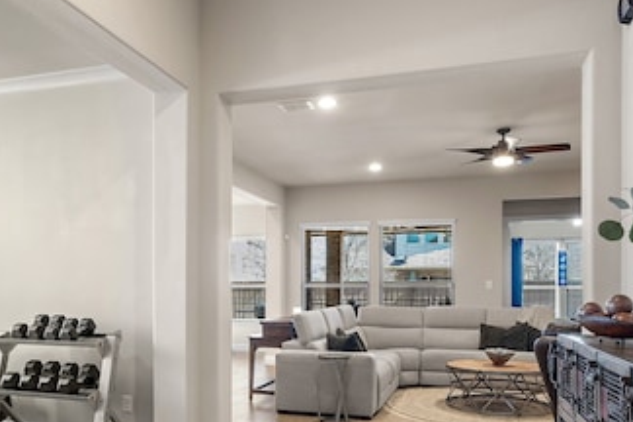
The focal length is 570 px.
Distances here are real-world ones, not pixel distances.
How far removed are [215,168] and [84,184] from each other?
1291 mm

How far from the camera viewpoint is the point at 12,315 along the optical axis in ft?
14.7

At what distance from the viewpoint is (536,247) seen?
961cm

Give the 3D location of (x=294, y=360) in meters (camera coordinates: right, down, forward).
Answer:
(-0.23, 1.48, 5.45)

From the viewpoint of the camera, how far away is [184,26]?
3782mm

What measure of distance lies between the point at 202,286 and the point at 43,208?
1.71 m

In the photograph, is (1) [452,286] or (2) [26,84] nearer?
(2) [26,84]

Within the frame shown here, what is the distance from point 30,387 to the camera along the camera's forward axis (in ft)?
12.6

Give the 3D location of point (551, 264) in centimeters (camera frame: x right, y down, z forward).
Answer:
(372, 92, 955)

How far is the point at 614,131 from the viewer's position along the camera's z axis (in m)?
3.13

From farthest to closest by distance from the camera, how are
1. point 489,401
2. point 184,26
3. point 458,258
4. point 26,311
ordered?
point 458,258 > point 489,401 > point 26,311 > point 184,26

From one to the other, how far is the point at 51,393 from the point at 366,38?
10.4 ft

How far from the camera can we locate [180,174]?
3737 millimetres

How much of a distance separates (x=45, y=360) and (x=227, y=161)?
223 centimetres

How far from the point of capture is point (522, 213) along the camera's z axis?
9302 millimetres

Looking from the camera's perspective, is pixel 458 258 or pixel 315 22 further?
pixel 458 258

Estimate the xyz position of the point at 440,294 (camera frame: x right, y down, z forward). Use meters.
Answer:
(2.06, 1.46, 9.85)

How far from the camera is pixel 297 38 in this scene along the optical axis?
12.3 ft

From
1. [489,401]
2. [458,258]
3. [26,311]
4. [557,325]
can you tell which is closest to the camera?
[557,325]

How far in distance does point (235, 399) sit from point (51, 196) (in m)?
2.96

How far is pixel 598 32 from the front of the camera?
326cm

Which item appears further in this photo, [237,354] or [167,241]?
[237,354]

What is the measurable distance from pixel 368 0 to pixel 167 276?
2.09 metres
